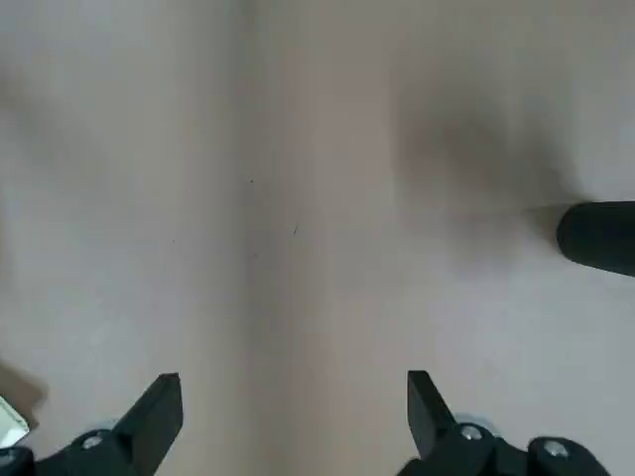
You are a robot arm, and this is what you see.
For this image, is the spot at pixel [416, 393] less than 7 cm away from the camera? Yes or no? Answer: no
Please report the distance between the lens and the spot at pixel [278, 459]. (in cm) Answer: around 62.6 cm
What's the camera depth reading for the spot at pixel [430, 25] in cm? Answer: around 56.2 cm
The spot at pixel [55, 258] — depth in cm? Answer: around 60.7 cm
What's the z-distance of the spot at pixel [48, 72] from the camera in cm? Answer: around 58.3 cm
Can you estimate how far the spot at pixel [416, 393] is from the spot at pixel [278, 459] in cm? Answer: around 59.8 cm
